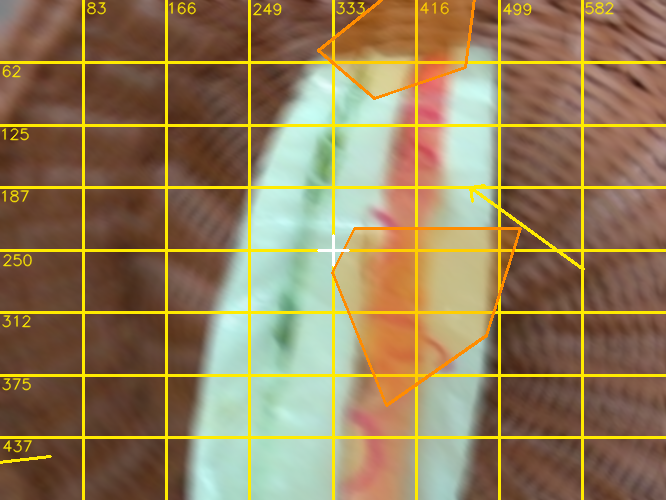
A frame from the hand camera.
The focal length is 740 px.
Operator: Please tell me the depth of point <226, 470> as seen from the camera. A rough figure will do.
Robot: 12 cm
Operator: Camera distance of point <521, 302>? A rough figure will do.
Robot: 23 cm
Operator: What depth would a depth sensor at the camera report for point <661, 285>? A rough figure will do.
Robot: 21 cm
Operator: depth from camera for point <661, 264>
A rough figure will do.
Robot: 21 cm
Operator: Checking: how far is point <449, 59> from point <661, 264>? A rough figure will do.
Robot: 10 cm
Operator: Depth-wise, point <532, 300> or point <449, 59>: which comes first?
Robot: point <449, 59>
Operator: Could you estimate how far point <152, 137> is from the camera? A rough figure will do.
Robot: 25 cm
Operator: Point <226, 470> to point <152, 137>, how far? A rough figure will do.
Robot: 15 cm
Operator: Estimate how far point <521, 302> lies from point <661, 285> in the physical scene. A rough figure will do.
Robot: 4 cm
